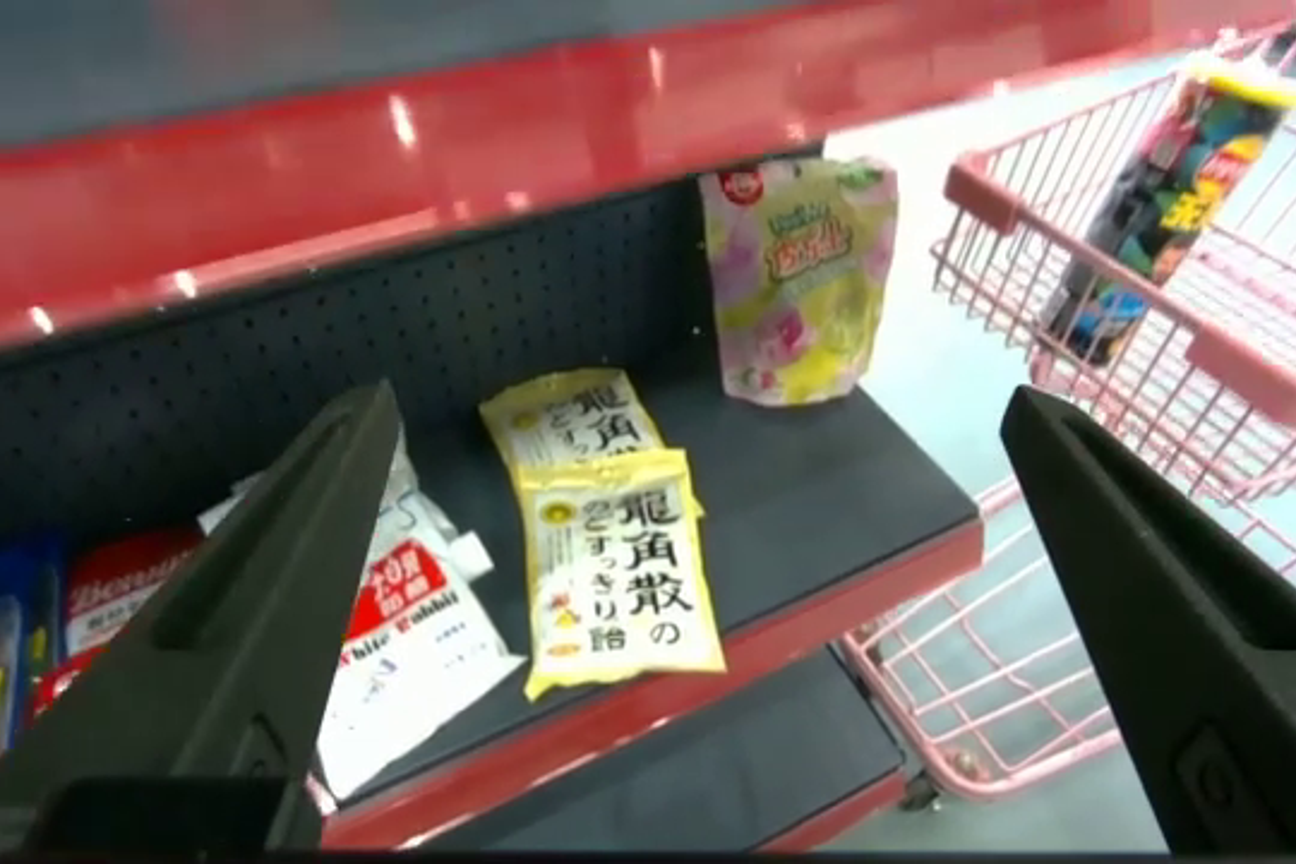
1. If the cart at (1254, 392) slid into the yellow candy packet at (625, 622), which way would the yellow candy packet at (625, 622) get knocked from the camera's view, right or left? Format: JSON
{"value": "left"}
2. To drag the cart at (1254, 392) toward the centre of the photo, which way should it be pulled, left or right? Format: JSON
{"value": "left"}
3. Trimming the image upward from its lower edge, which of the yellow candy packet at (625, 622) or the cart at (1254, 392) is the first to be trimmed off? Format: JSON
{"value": "the yellow candy packet"}
